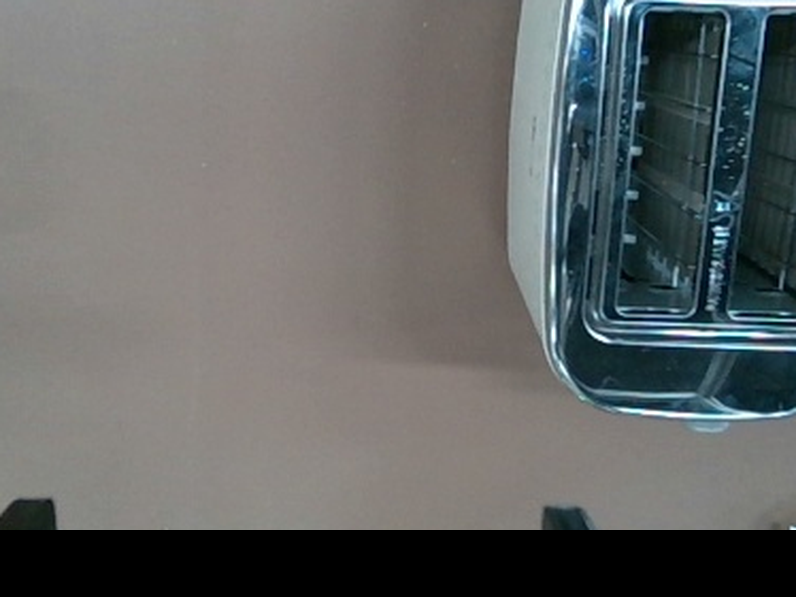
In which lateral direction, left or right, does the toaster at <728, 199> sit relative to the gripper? right
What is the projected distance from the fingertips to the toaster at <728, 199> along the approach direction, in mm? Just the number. 215
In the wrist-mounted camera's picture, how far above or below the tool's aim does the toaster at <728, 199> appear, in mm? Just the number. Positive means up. +46
